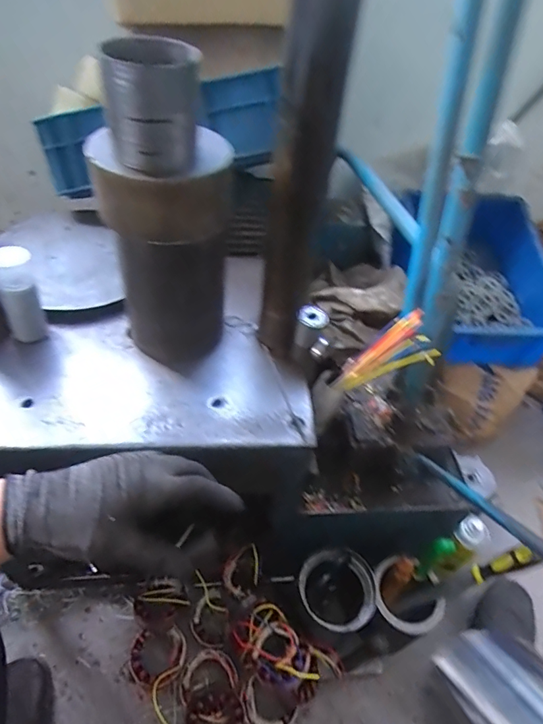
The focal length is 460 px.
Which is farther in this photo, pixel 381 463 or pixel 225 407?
pixel 381 463

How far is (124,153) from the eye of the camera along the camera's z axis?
44.8 cm

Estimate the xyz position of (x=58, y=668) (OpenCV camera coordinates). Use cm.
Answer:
(-33.9, 48.9, 74.2)

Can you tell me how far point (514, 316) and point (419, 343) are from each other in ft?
1.798

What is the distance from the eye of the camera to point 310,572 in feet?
2.380

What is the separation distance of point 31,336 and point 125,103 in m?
0.357

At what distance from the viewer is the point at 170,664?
0.733 meters

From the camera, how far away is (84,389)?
58.0cm

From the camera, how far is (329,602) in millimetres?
738

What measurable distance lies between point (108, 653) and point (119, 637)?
0.084ft

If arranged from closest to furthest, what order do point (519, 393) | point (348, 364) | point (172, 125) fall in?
1. point (172, 125)
2. point (348, 364)
3. point (519, 393)

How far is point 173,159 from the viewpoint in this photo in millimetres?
472

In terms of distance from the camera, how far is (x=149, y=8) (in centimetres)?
58.7

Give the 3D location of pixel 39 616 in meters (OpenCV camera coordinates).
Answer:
(-0.393, 0.432, 0.789)

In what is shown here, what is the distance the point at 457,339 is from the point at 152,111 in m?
0.676

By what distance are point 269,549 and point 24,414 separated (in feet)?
1.497

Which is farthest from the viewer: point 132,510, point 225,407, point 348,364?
point 348,364

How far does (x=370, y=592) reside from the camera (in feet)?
2.357

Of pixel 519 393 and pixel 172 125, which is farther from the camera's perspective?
pixel 519 393

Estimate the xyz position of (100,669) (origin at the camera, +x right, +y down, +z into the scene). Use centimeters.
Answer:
(-27.5, 49.4, 74.7)

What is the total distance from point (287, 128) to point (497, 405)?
0.849m

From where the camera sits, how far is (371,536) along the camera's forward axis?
72.3 centimetres

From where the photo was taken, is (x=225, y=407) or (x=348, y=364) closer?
(x=225, y=407)
